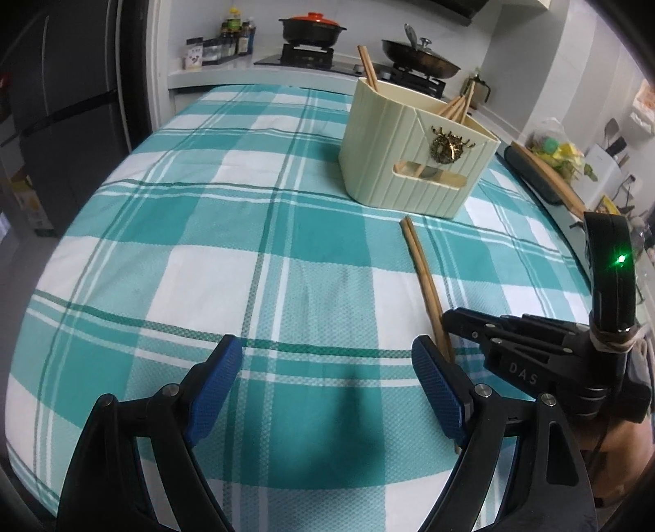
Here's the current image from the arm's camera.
What margin of depth does the point at (456, 115) have over the point at (390, 381)? (in m) Answer in JSON. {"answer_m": 0.103}
Looking at this photo, what's the depth of the point at (349, 273)? (in m) Answer in JSON. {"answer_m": 0.211}
Give me the depth of the point at (248, 415). (in m) Answer in JSON. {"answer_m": 0.131}
Let me check the distance from the point at (390, 381) to the point at (349, 273). (in m) Answer in JSON. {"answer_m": 0.093}
What depth would a depth sensor at the camera report for the point at (240, 67)? (in m) Answer in JSON. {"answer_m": 0.511}
I need to know: is the point at (161, 400) nearer the camera than the point at (407, 389) is? Answer in JSON. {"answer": true}
